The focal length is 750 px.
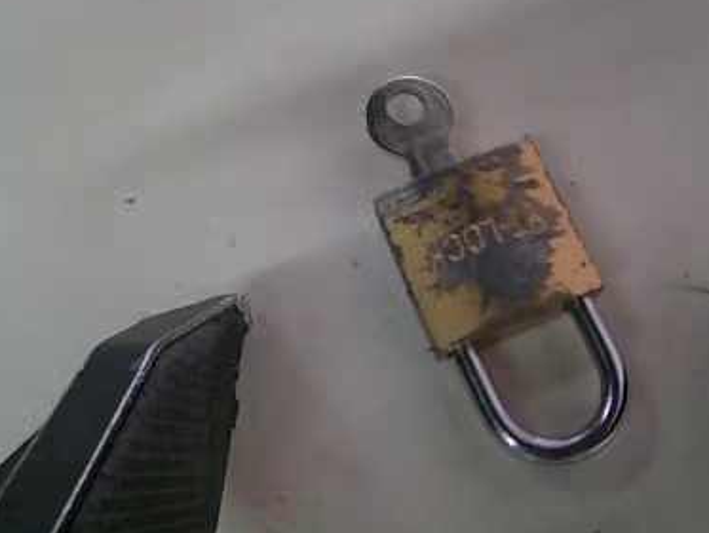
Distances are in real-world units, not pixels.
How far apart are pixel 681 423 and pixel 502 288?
0.098 feet

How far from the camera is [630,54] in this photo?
11.5 cm

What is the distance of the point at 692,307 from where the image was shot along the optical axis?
0.328 ft

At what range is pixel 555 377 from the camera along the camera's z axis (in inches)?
3.91

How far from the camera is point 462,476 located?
0.320 feet

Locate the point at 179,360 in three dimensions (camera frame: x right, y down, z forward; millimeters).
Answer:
(-18, 10, 81)

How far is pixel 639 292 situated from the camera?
102 millimetres

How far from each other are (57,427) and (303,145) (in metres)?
0.06

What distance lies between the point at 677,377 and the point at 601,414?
12 mm

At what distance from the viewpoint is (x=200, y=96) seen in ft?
0.41

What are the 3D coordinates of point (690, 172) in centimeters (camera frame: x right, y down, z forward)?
(5.0, -1.4, 10.7)

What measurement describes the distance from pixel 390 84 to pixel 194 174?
0.03 m

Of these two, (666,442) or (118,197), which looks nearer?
(666,442)

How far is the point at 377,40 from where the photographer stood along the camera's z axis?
121 mm

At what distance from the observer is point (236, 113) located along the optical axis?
121mm

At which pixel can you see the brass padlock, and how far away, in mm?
(487,246), 99 mm
